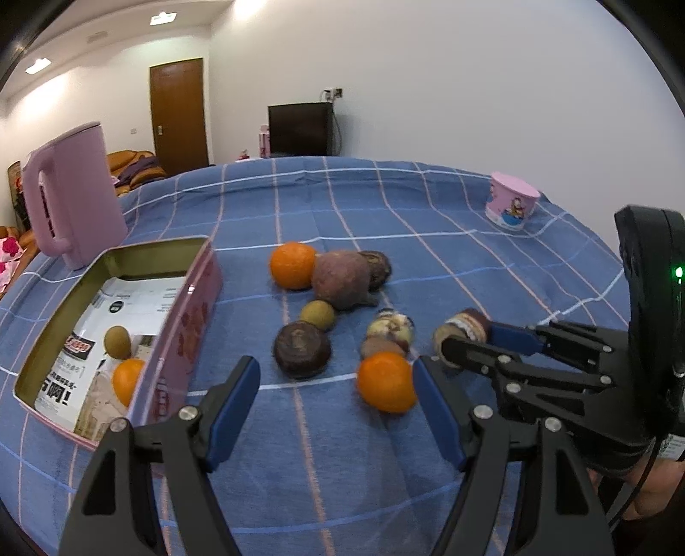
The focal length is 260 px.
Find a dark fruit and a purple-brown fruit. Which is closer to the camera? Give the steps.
Dark fruit: pixel (300, 346), depth ≈ 16.3 cm
Purple-brown fruit: pixel (341, 276), depth ≈ 19.0 cm
Compare the depths: 16.3 < 19.0
Answer: dark fruit
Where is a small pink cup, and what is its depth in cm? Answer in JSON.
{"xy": [512, 199], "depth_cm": 35.7}
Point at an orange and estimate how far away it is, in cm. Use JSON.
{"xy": [384, 375], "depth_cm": 13.9}
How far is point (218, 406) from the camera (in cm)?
7.6
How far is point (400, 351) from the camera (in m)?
0.15
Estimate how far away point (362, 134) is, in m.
1.40
